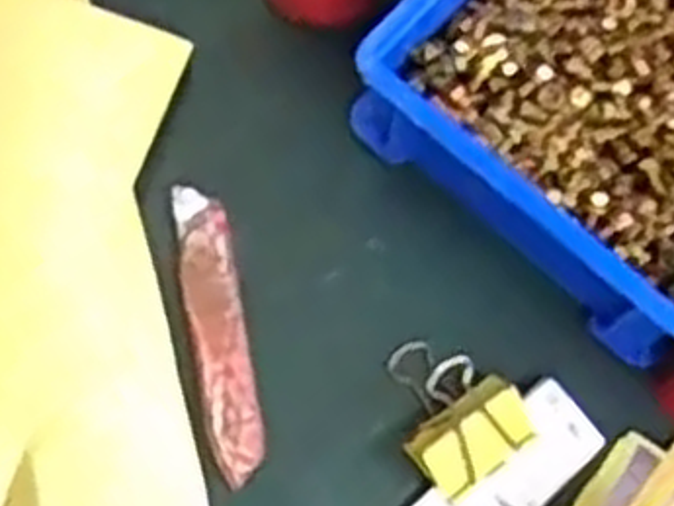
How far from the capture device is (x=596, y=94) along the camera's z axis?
47.1 centimetres

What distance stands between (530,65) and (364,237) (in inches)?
3.45

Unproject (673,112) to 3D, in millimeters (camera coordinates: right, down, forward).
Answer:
(118, -49, 472)

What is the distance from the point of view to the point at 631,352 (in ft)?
1.574

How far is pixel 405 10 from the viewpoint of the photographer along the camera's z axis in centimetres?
44.8

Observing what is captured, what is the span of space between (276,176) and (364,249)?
4.2 cm

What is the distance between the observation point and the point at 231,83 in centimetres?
51.1

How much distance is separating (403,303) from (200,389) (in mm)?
80

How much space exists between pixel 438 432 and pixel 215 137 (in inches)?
5.33

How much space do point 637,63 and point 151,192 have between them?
0.590 feet

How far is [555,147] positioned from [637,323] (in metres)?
0.067

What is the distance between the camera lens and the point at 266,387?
472mm

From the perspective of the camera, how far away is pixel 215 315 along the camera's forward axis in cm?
47.6

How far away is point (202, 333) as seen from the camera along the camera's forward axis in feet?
1.556

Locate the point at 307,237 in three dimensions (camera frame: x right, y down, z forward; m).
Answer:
(-0.011, -0.006, 0.490)

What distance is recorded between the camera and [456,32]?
1.551ft

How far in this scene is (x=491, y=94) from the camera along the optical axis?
1.528 ft

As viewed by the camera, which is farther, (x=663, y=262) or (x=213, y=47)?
(x=213, y=47)

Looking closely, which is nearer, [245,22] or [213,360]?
[213,360]

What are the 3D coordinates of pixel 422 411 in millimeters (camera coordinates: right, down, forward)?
(30, 55, 478)
